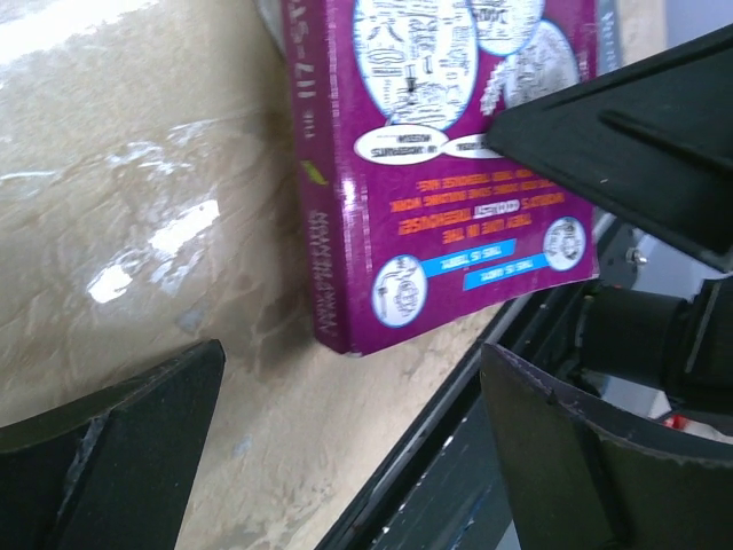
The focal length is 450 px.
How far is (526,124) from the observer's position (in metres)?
0.146

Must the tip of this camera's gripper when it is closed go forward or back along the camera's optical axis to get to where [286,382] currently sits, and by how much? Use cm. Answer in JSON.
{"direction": "forward", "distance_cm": 2.6}

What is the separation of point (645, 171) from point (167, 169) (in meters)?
0.142

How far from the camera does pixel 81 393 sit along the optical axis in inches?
5.01

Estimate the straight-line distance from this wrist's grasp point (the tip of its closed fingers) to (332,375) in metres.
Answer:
0.046

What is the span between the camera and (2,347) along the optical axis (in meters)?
0.113

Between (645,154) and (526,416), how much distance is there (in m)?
0.086

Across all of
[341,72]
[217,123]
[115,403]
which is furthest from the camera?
[217,123]

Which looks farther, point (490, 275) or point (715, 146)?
point (490, 275)

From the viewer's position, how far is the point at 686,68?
0.123 meters

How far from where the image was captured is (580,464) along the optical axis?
0.078 m

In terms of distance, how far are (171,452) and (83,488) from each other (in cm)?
3.5

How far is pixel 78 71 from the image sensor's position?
0.115 metres

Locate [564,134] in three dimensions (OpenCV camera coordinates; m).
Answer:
(0.060, -0.046, 0.141)

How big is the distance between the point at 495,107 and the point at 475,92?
0.036 ft

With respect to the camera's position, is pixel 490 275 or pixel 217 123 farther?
pixel 490 275

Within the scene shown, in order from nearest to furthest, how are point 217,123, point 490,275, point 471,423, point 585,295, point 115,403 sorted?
1. point 115,403
2. point 217,123
3. point 490,275
4. point 471,423
5. point 585,295

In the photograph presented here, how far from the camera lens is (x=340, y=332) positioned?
0.449 ft

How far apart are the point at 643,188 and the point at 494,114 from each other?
55mm

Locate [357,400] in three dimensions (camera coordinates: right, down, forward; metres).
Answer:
(-0.007, 0.055, 0.202)

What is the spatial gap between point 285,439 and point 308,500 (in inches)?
1.36

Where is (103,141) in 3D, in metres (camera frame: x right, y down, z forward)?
(-0.074, -0.038, 0.121)

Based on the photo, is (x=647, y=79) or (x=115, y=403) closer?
(x=115, y=403)

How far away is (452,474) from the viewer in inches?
10.09

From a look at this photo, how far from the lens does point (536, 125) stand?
0.475 feet

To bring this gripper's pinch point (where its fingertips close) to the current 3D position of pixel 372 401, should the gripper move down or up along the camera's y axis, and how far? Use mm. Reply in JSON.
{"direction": "down", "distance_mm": 33}

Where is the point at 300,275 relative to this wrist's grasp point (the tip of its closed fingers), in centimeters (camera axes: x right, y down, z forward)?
(-2.0, -2.6, 2.3)
